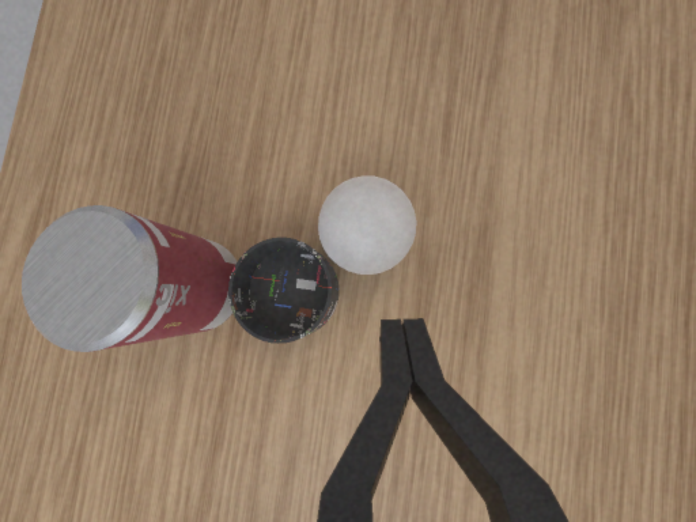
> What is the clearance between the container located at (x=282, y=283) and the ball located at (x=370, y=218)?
4 mm
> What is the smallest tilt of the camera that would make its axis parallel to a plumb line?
9 deg
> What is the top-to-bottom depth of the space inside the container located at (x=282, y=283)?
31 mm
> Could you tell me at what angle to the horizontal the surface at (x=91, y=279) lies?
0 deg
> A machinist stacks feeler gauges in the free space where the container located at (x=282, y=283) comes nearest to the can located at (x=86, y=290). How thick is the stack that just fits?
5 mm
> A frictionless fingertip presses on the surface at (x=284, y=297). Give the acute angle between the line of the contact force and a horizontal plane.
90 deg
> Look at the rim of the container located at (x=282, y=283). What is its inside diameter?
67 mm
